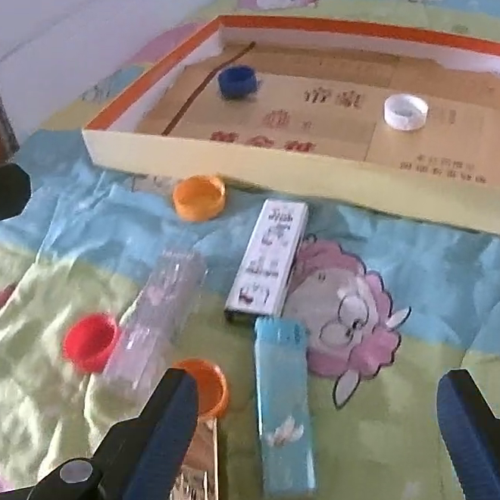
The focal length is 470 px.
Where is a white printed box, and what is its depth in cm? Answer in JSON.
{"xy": [270, 252], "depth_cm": 23.2}
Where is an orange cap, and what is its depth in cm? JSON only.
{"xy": [200, 197], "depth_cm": 27.2}
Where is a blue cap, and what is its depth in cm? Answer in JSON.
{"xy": [238, 82], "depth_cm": 35.7}
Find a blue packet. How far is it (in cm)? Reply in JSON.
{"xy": [285, 411], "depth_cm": 17.4}
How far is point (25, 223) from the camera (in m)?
0.266
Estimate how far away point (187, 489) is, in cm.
14.7
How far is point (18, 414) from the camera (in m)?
0.179
